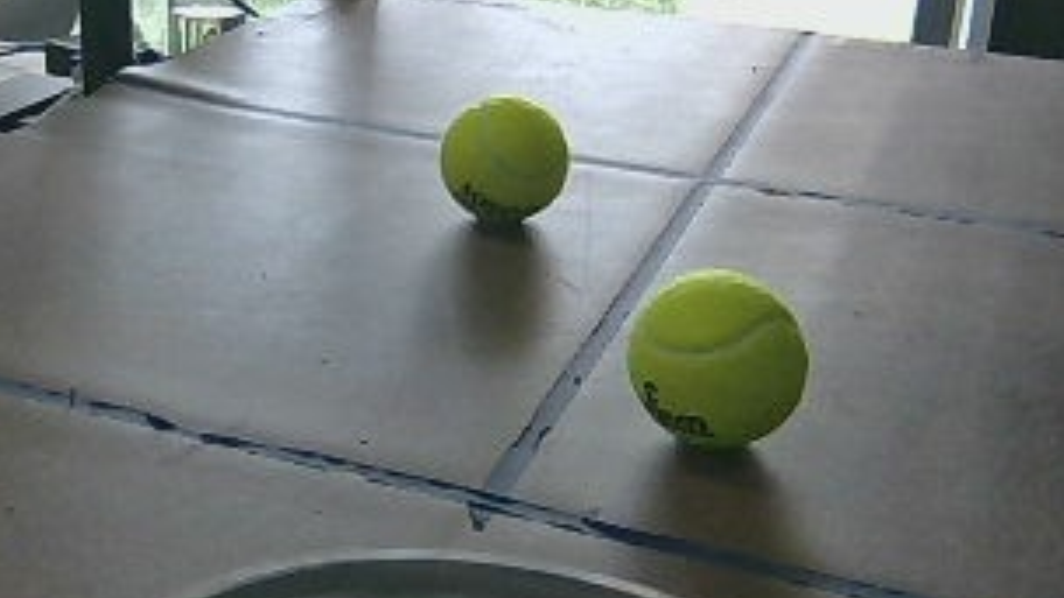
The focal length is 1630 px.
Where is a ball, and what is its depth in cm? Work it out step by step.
Pixel: (715, 351)
Edges: (654, 297), (778, 420)
Span in pixels = sqrt((778 - 654)^2 + (420 - 297)^2) = 175 px
Actual span: about 6.4 cm
Distance from the camera = focal length * actual span / span in pixels = 1630 * 6.4 / 175 = 59.6 cm
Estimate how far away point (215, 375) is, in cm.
68.5
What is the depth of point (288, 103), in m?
1.07
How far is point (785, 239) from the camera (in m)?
0.85
